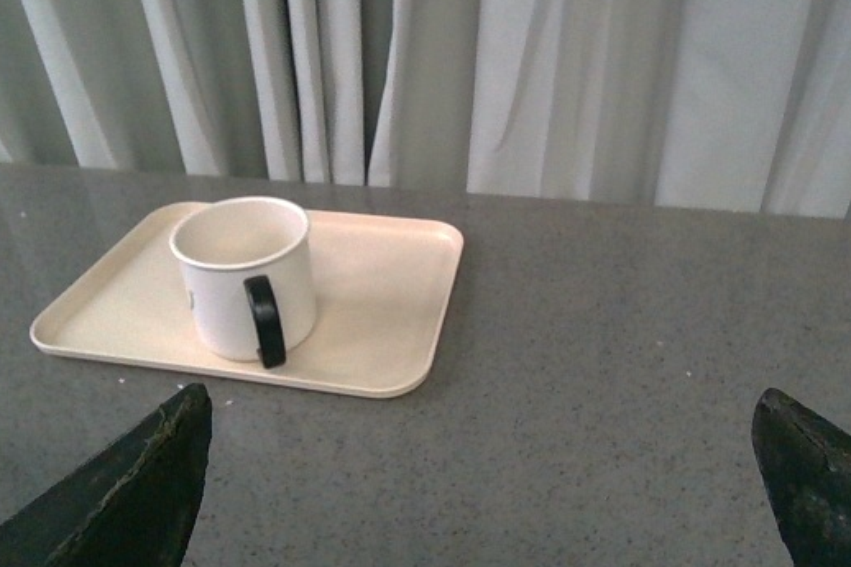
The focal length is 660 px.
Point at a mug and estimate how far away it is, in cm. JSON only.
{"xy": [258, 301], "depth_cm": 40.7}
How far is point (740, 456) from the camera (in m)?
0.391
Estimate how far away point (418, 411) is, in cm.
42.4
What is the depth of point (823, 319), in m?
0.501
